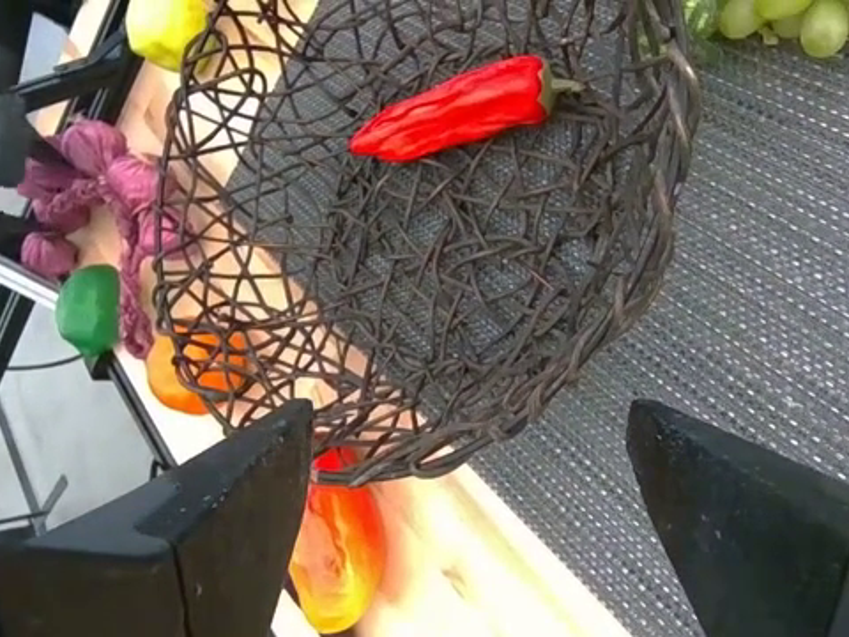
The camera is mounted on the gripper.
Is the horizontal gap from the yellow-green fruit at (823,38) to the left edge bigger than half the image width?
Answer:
Yes.
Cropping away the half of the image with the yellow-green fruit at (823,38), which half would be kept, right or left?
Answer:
Left.
